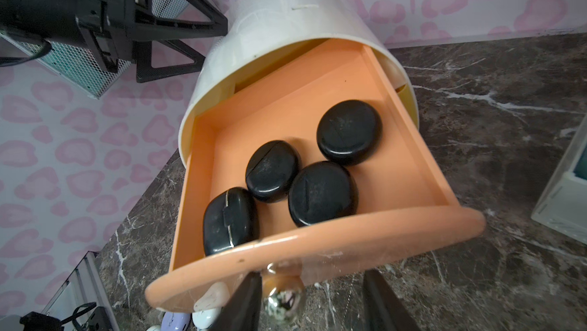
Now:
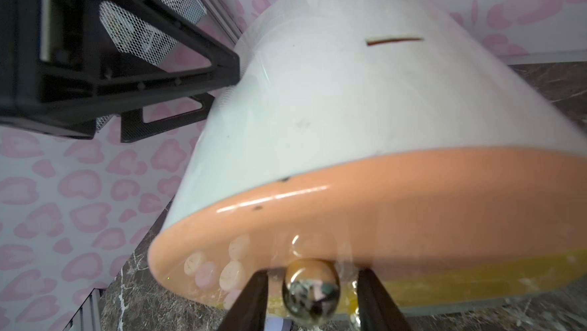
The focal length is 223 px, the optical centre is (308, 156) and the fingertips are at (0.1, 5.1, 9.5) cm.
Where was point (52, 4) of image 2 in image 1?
out of view
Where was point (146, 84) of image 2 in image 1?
[178, 25]
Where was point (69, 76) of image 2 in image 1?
[145, 12]
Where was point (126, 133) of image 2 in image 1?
[140, 72]
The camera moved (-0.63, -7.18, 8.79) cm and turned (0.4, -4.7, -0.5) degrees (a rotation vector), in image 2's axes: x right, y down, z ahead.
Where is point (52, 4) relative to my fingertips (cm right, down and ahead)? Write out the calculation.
Match in image 1: out of view, so can't triangulate
Estimated depth ≈ 8.6 cm
Right of the camera ≈ -9.9 cm
Down from the camera ≈ -5.5 cm
Offset = (right, down, depth) − fingertips = (-9.9, -5.5, 8.6) − (0.1, 5.1, 9.5) = (-10.0, -10.6, -0.9) cm
Between the fingers? no
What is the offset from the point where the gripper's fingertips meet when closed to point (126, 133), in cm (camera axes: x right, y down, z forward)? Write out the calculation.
Match in image 1: (140, 72)
Lens distortion: small, but non-square pixels can throw off triangulation
Estimated depth ≈ 18.2 cm
Right of the camera = (x − centre x) × depth ÷ focal length = (126 − 308) × 18.2 ÷ 223 = -14.9 cm
Down from the camera = (y − centre y) × depth ÷ focal length = (133 − 156) × 18.2 ÷ 223 = -1.9 cm
Offset = (right, down, depth) − fingertips = (-14.9, -1.9, 18.2) − (0.1, 5.1, 9.5) = (-15.0, -7.0, 8.7) cm
Between the fingers? no
